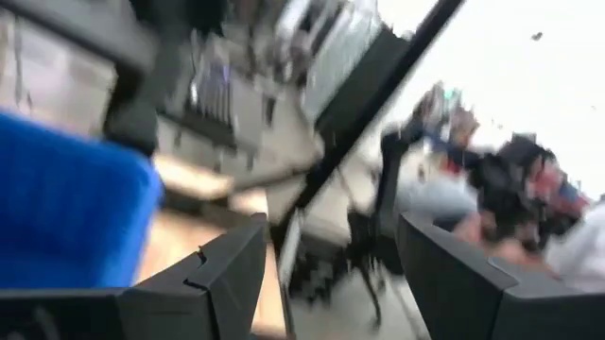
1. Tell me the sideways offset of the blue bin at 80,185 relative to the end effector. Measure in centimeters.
Relative to the jaws, the side-to-side position of the blue bin at 80,185 is 28.9 cm left.
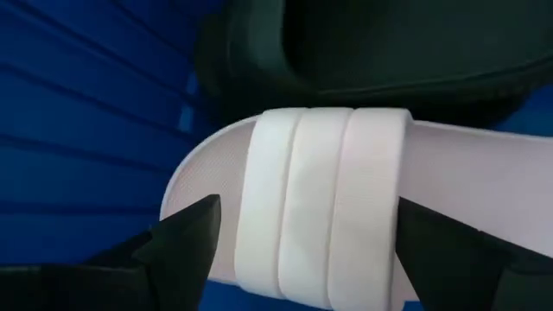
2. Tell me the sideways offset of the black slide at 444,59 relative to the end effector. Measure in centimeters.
Relative to the jaws, the side-to-side position of the black slide at 444,59 is 6.3 cm right.
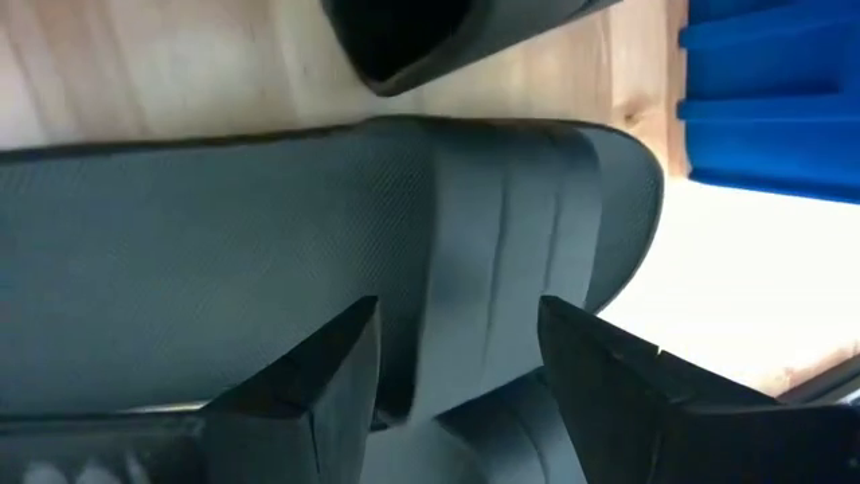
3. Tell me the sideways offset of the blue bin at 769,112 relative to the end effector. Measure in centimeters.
Relative to the jaws, the side-to-side position of the blue bin at 769,112 is 12.5 cm right.
